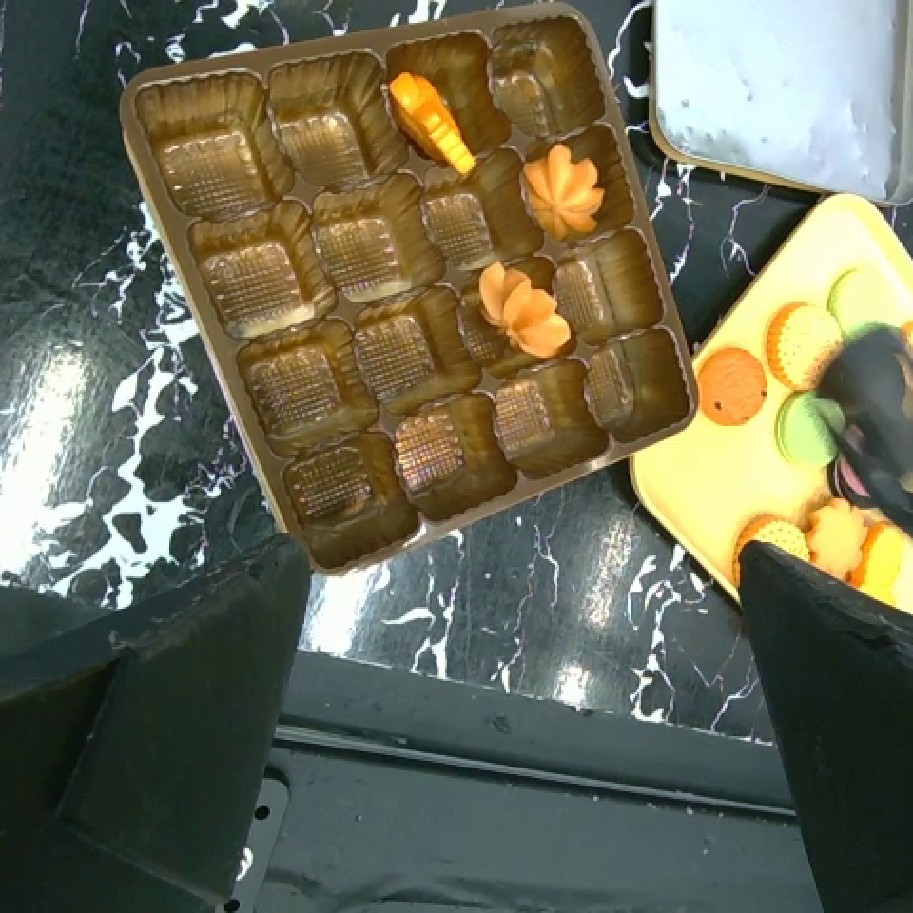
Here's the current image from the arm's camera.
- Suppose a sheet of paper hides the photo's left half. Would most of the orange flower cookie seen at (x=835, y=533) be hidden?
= no
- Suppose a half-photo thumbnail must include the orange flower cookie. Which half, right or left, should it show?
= right
